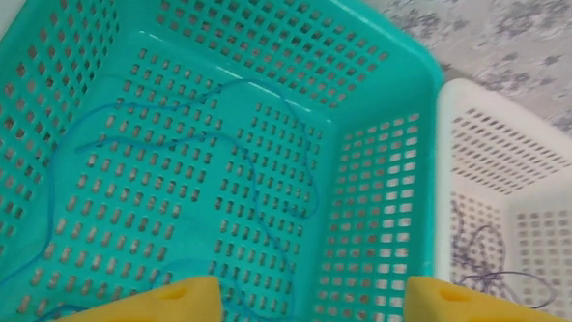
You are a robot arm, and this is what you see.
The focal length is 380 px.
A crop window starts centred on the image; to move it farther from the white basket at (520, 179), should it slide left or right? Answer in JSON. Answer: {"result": "left"}
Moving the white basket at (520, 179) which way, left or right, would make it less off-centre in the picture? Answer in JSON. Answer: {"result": "left"}
